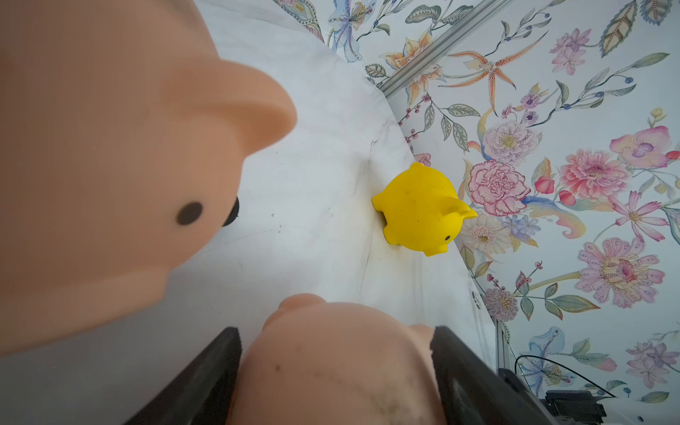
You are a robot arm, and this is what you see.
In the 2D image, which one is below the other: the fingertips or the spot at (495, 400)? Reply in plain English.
The spot at (495, 400) appears below the fingertips in the 2D image.
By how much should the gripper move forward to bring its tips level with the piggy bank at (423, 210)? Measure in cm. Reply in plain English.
20.2 centimetres.
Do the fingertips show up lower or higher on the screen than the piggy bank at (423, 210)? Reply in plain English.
In the shot, the fingertips appear lower than the piggy bank at (423, 210).
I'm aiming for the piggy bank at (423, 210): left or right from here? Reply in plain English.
I'd say right.
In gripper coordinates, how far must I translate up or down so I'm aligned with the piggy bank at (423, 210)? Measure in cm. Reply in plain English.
Move 4.9 centimetres down.
